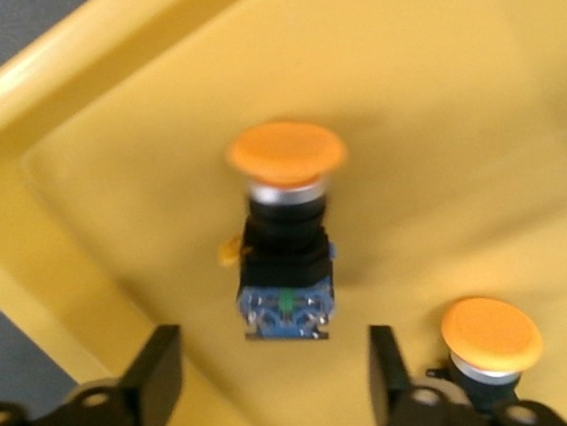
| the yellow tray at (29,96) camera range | 16.4 cm |
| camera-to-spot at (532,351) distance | 19.8 cm |
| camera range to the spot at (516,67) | 18.4 cm |
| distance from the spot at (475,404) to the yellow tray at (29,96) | 20.4 cm |
